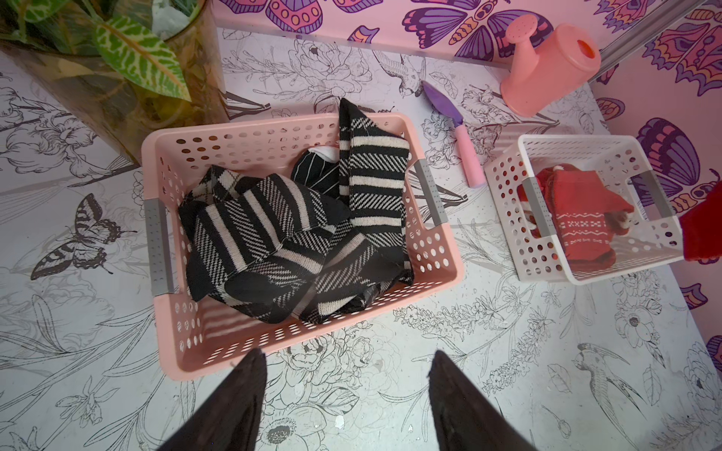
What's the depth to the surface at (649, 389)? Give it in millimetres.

About 414 mm

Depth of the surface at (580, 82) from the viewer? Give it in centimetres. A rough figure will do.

About 45 cm

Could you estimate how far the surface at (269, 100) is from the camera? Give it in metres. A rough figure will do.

About 0.37 m

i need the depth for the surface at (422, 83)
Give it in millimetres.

About 471 mm

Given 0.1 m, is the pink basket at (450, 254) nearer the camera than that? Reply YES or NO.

NO

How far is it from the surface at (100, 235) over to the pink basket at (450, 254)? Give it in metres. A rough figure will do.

About 0.38 m

